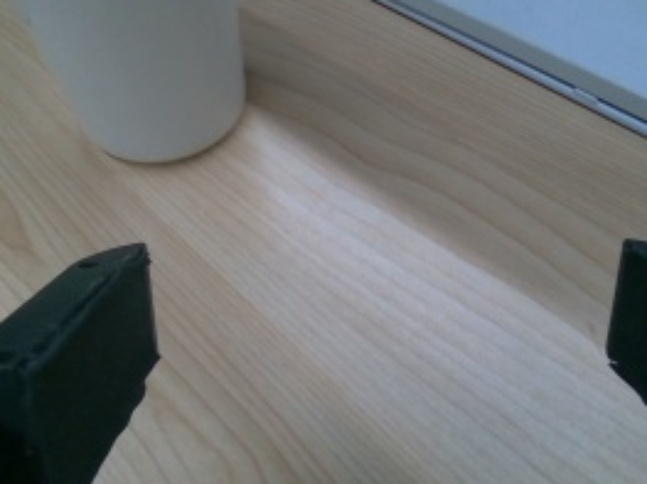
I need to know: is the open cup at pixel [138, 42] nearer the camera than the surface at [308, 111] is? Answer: Yes.
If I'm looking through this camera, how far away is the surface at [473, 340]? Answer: Somewhere near 164 mm.
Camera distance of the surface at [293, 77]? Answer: 228 mm, roughly.
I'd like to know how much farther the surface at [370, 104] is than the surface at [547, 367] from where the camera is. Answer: About 60 mm further away.
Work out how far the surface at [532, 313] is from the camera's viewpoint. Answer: The depth is 169 mm.
